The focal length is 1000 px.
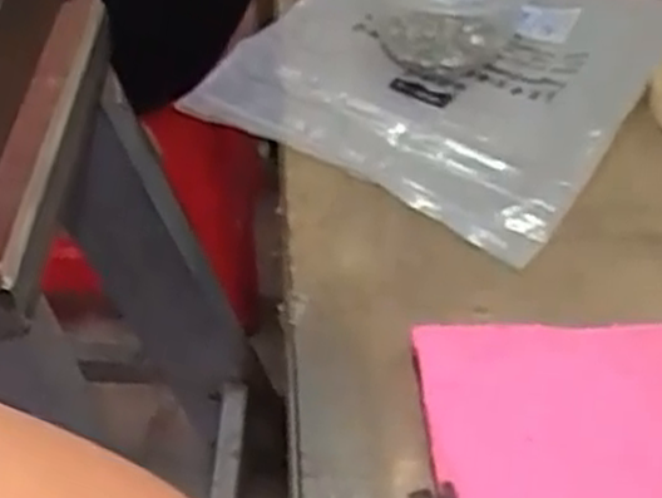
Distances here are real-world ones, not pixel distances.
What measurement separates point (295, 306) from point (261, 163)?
1.022 meters

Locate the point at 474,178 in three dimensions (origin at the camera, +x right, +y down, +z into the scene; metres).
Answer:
(0.081, -0.040, 0.571)

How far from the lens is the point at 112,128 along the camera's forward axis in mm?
844

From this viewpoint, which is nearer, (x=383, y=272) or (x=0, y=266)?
(x=383, y=272)

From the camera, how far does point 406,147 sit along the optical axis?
0.589 metres

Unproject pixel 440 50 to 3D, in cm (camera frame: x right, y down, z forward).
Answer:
(6.9, -12.4, 63.1)

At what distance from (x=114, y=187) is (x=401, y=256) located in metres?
0.439

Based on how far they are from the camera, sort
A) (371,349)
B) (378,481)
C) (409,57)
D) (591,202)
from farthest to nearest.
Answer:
1. (409,57)
2. (591,202)
3. (371,349)
4. (378,481)

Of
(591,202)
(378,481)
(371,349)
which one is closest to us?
(378,481)

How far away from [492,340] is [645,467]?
0.303ft

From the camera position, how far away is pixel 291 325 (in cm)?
49.9

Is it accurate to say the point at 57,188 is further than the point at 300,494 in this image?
Yes

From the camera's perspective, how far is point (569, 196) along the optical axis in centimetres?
55.5

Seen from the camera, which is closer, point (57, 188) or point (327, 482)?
point (327, 482)

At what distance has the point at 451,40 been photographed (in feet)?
2.077

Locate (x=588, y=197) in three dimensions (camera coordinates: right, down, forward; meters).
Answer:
(0.143, -0.029, 0.562)

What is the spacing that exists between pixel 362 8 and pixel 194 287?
43.8 cm

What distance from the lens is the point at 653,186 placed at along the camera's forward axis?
0.576 m

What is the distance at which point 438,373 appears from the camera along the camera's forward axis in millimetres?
465

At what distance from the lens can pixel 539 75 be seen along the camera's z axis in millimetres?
632

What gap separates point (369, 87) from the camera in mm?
623

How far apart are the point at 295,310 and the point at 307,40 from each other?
229 mm

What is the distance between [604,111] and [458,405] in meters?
0.231
